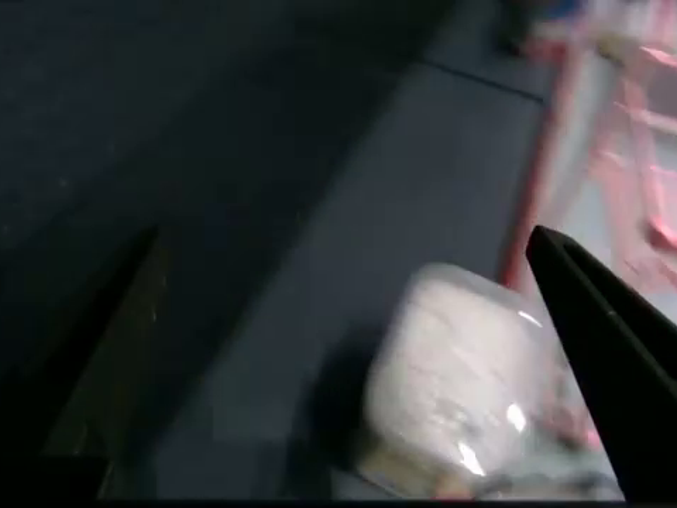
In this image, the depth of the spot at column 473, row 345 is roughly 7.8 in.
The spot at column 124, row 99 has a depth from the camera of 13.1 in.
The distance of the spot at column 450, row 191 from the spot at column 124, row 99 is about 9.9 in.
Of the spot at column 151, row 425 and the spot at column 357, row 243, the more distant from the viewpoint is the spot at column 357, row 243.
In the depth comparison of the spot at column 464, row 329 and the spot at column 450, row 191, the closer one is the spot at column 464, row 329.
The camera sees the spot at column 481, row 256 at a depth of 12.6 in.
